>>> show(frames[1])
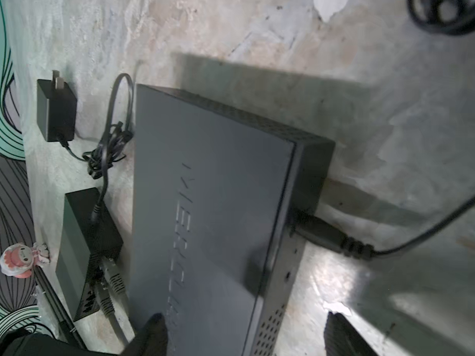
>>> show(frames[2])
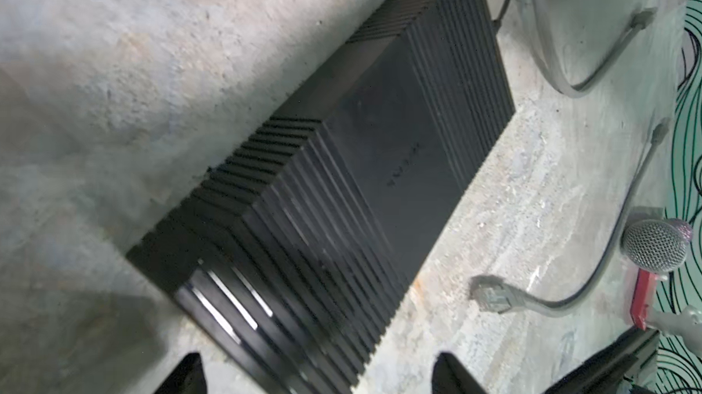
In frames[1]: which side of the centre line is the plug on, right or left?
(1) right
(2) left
2
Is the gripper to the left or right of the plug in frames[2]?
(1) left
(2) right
1
